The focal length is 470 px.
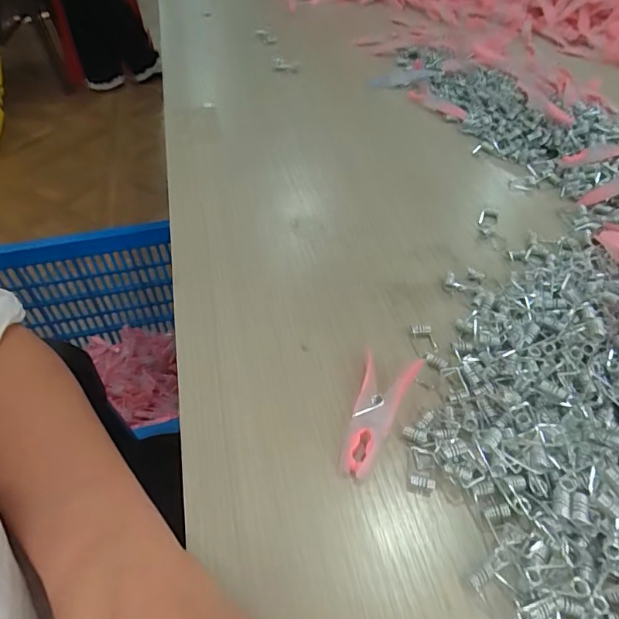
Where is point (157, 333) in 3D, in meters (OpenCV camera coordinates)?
(-0.359, 0.058, 1.113)

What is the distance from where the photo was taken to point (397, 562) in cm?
22.6

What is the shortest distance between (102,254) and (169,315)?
23.1 centimetres

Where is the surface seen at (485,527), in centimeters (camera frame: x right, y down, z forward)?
(8.8, 10.9, 23.7)

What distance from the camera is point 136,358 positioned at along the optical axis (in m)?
1.02

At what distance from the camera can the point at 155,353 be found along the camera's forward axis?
1.05m

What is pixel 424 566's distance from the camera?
0.23 metres

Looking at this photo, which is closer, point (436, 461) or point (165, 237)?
point (436, 461)

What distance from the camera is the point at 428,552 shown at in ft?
0.75

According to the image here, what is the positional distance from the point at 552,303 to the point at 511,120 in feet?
0.83

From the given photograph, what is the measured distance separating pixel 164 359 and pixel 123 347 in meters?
0.11

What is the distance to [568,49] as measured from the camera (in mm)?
636

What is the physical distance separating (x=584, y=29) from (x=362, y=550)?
0.75 m

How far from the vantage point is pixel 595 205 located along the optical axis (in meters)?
0.40

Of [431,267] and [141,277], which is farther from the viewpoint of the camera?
[141,277]

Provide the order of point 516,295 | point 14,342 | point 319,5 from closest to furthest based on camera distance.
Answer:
point 14,342
point 516,295
point 319,5

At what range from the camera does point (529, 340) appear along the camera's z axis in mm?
296

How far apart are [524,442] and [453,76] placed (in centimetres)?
45.1

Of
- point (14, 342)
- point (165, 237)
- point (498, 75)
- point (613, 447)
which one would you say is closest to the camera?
point (613, 447)

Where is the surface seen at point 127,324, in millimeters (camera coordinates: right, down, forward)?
(-425, 35, 1099)

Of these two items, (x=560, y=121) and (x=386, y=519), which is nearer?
(x=386, y=519)

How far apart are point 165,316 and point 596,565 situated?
1012 millimetres

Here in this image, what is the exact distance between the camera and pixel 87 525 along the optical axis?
201 mm
